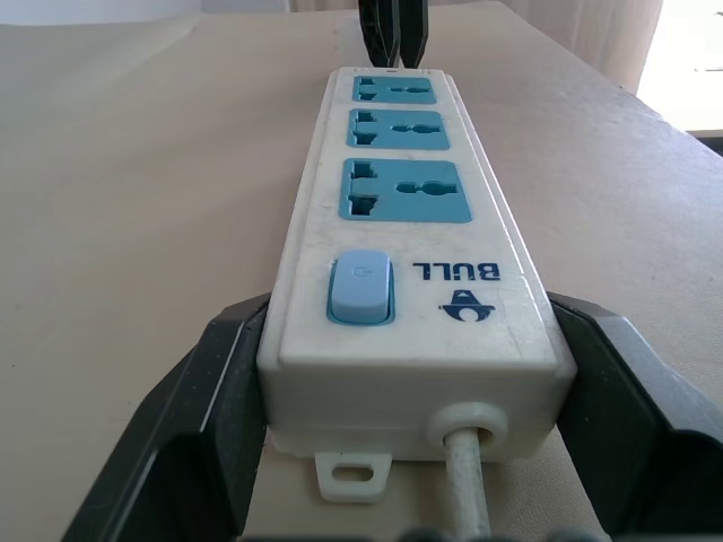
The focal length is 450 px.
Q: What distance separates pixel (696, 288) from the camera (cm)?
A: 13.9 cm
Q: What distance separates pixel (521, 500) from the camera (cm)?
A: 9.1 cm
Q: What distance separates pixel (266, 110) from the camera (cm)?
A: 29.4 cm
